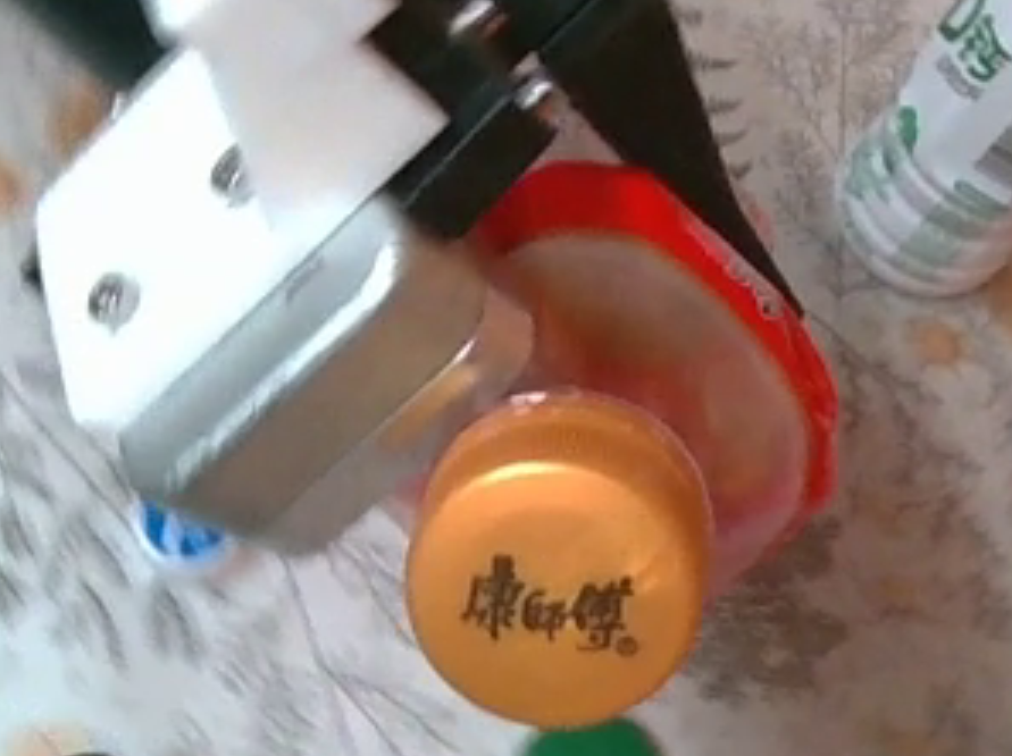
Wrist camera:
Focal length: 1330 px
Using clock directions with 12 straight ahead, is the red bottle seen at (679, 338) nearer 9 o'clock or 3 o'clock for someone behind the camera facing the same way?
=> 3 o'clock
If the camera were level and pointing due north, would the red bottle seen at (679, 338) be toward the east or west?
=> east
